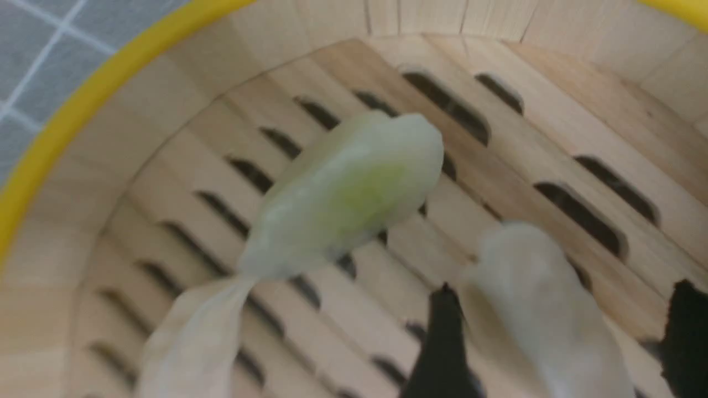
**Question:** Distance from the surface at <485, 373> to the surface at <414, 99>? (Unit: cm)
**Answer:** about 8.3 centimetres

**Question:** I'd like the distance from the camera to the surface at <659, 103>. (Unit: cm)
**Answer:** about 14.6 centimetres

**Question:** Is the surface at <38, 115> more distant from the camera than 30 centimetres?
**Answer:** no

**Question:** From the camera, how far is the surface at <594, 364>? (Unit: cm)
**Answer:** about 13.4 centimetres

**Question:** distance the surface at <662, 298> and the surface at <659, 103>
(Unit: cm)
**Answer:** about 5.6 centimetres

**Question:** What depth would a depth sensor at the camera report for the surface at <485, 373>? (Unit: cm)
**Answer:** about 14.1 centimetres

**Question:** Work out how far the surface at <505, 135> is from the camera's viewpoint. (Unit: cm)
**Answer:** about 15.1 centimetres

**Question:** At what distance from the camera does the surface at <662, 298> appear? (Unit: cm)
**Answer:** about 14.2 centimetres

